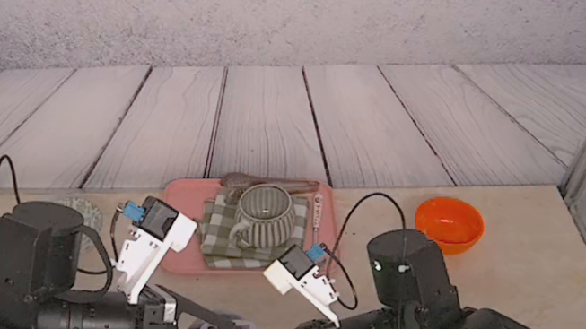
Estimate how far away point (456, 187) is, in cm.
126.5
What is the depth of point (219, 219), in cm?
117.0
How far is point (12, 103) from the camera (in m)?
1.129
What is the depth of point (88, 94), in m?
1.119
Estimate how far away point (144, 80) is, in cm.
109.9
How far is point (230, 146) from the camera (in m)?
1.195
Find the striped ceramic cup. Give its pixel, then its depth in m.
(266, 223), 1.081 m
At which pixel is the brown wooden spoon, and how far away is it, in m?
(238, 179), 1.240 m
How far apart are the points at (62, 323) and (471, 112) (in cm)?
87.1
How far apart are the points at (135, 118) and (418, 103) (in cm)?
47.9
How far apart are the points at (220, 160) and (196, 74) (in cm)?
18.5
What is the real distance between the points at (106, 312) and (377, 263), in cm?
26.0
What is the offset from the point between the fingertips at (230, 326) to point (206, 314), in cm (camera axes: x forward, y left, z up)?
-1.8, 2.2, 1.4
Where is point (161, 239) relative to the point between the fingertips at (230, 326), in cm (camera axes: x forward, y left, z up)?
-4.8, 6.0, 8.2
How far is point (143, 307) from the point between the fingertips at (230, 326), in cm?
11.3
